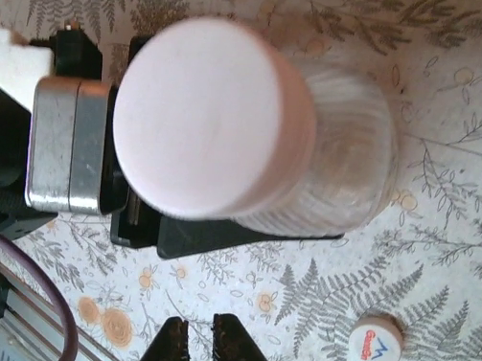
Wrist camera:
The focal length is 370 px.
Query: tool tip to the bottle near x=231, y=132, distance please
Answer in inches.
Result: Around 2 inches, I'd say.
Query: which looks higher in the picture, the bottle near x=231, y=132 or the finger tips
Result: In the picture, the bottle near x=231, y=132 appears higher than the finger tips.
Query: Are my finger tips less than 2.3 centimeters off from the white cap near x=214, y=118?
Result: No
